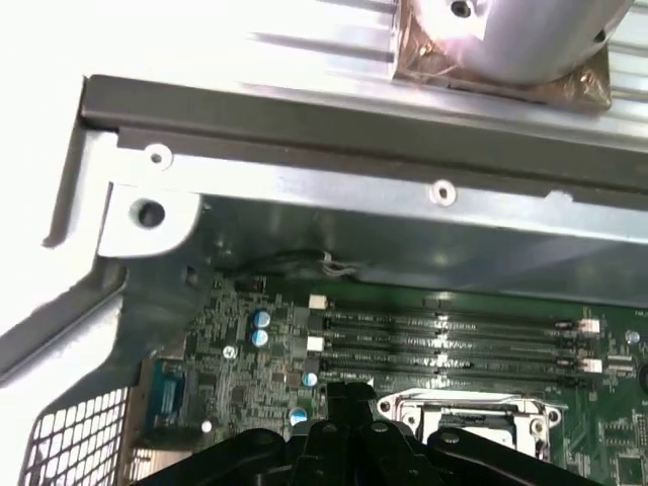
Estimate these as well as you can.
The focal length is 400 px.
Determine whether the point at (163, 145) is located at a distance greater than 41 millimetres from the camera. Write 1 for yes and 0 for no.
1
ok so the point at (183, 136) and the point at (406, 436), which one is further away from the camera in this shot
The point at (406, 436)
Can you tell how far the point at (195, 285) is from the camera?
133 millimetres
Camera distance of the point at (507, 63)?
258 millimetres
